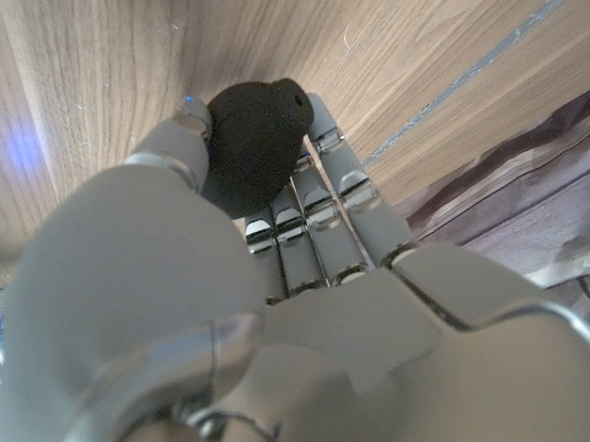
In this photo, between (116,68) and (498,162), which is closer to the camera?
(116,68)

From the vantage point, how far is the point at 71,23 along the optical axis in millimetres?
150

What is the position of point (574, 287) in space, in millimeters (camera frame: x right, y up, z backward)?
(408, -90, -408)

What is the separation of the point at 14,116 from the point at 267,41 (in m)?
0.180

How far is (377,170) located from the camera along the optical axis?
0.444 meters

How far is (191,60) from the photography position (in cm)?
18.8

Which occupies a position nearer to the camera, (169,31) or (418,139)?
(169,31)

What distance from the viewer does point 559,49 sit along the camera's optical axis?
0.972 ft

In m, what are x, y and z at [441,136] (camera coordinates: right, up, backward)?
(0.209, 0.110, -0.399)

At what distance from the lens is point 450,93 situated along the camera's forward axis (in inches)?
12.26

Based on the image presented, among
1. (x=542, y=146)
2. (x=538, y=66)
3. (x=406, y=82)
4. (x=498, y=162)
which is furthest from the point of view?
(x=498, y=162)

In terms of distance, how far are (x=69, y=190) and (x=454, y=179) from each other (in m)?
0.601

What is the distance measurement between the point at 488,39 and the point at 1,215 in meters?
0.496

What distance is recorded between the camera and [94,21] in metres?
0.152

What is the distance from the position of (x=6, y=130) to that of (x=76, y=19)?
10.9cm

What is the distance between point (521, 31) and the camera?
0.840ft

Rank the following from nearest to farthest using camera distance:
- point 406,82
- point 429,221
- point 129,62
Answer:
point 129,62 → point 406,82 → point 429,221

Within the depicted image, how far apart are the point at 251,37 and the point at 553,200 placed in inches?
19.16

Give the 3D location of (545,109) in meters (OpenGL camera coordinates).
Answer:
(0.368, 0.151, -0.416)

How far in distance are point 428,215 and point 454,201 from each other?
0.058 metres

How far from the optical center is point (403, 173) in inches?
19.06

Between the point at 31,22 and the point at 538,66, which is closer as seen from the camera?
the point at 31,22

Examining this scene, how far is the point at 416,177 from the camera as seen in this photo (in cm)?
52.0
